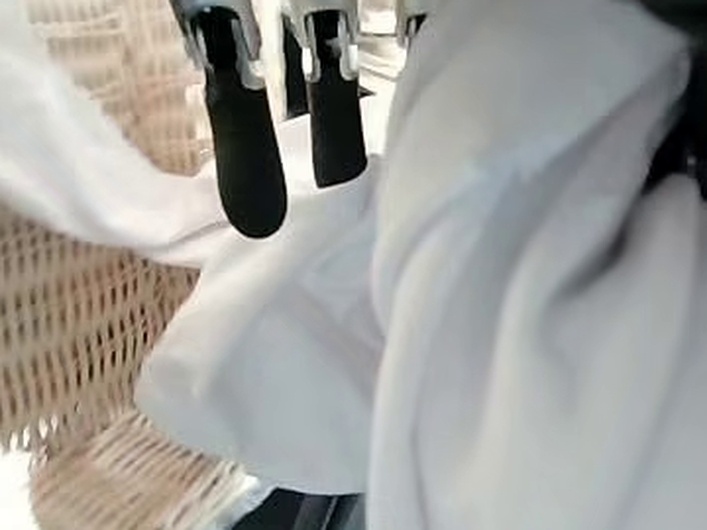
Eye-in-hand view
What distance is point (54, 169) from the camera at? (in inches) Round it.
That's 9 inches.

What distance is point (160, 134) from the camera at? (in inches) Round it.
That's 10 inches.

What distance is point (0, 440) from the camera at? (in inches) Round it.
That's 9 inches.

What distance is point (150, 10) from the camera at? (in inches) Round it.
That's 10 inches.

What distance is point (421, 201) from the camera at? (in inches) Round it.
That's 3 inches.

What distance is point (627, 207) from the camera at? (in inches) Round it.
That's 3 inches.

